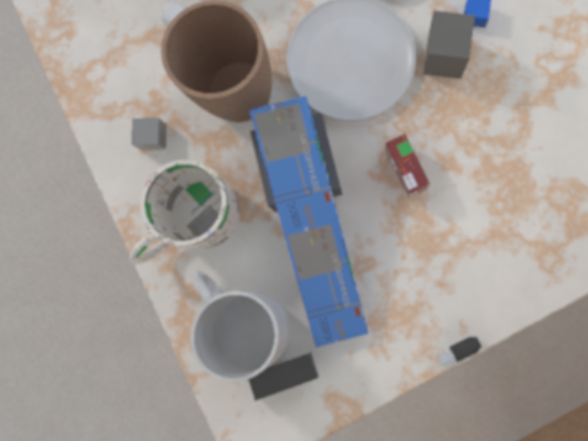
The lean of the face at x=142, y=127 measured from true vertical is 90°.
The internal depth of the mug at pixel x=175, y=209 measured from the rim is 8 cm.
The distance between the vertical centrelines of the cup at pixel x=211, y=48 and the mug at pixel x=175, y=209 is 14 cm.
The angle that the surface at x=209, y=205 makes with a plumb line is 90°.
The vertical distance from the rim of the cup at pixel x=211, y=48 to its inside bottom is 13 cm.
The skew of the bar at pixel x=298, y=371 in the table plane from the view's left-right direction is 19°.
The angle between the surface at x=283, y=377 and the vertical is 90°.
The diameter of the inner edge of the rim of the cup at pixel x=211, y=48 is 8 cm.
